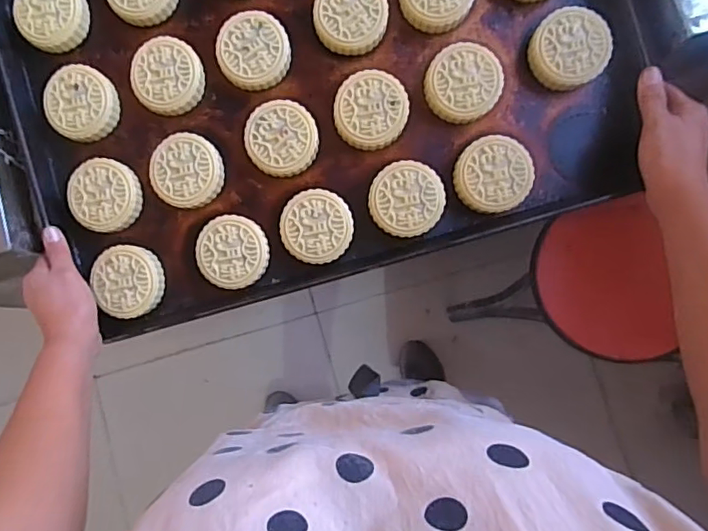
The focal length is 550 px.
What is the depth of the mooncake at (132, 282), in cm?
54.8
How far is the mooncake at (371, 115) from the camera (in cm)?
53.1
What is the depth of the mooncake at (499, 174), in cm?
52.3
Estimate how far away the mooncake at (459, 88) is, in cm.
52.7
